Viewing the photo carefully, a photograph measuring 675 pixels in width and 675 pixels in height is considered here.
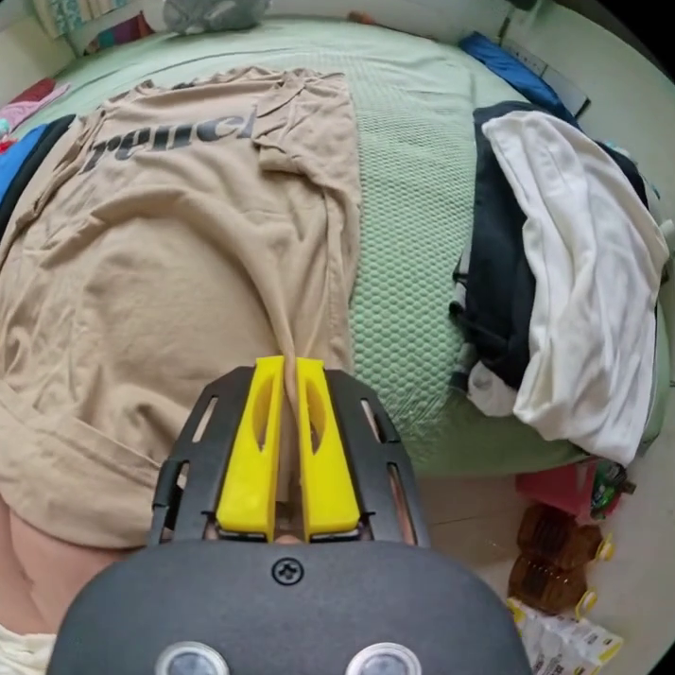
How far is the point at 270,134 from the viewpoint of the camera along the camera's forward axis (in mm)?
229

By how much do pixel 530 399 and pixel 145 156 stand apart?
396 millimetres

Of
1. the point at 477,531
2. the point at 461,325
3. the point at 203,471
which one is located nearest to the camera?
the point at 203,471

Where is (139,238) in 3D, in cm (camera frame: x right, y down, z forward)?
(-16.1, -8.9, 17.4)

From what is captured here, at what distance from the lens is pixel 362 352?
17.7 cm

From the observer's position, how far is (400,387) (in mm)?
180

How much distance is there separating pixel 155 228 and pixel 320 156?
16.3 centimetres

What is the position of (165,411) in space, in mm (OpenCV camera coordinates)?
(-112, 47, 144)

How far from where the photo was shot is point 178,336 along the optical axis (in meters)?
0.159

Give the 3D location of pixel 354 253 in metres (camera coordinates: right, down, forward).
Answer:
(0.013, -0.061, 0.190)

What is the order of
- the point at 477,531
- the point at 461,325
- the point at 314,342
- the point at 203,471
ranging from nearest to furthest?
the point at 203,471 < the point at 314,342 < the point at 461,325 < the point at 477,531

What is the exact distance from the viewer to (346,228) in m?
0.195

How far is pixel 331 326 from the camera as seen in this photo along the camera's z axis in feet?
0.555

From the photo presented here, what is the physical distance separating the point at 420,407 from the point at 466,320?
69 mm

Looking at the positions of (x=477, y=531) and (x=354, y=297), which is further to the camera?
(x=477, y=531)

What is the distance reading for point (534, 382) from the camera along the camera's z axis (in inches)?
4.48

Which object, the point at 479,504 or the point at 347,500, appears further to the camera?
the point at 479,504

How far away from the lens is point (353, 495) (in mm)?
63

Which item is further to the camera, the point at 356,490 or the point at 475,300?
the point at 475,300

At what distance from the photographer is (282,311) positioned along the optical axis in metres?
0.160

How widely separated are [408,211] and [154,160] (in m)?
0.265

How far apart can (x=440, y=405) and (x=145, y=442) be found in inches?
8.30

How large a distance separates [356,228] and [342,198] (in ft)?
0.100
